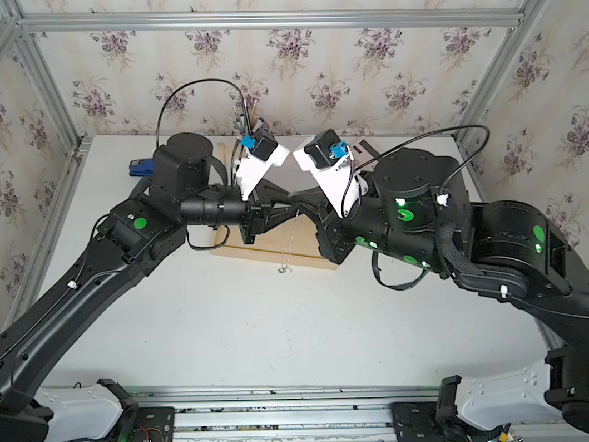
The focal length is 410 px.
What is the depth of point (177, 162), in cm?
46.8
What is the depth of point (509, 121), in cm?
107.4
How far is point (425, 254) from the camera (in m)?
0.384
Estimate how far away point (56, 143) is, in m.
1.188
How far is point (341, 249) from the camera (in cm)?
46.6
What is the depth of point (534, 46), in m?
0.972
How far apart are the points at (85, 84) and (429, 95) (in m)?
0.970
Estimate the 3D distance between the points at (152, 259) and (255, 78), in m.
0.759
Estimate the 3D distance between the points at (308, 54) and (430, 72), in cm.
34.4
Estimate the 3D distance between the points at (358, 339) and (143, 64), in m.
0.855
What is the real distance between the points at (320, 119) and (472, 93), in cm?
43.5
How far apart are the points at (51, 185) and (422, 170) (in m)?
1.080
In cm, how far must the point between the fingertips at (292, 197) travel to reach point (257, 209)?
5.2
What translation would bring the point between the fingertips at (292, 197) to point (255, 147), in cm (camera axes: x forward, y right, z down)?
-2.0, -4.9, -6.6
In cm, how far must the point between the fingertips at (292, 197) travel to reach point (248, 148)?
8.7
